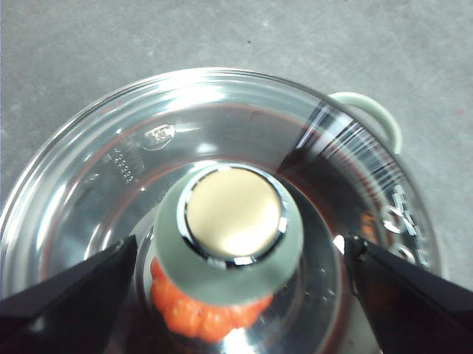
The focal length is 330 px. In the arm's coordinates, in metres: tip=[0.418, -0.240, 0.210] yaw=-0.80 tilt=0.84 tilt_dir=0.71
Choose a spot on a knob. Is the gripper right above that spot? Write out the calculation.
Knob: pixel (229, 234)
Where the gripper would land: (240, 248)
Error right in the picture: about -0.004 m
Error up in the picture: about 0.006 m
Picture right, in the arm's axes = (cos(yaw), sin(yaw)) = (cos(-0.80), sin(-0.80)) = (0.697, -0.717)
Picture up, in the arm's axes = (-sin(yaw), cos(yaw)) = (0.717, 0.697)
Move = error right * picture right + error up * picture up = -0.004 * (0.697, -0.717) + 0.006 * (0.717, 0.697) = (0.002, 0.007) m
Target = tip + move = (0.418, -0.240) + (0.002, 0.007) = (0.420, -0.233) m
Length of the move = sqrt(0.002^2 + 0.007^2) = 0.007 m
Lined up (within 0.02 m)? 0.007 < 0.02, so yes
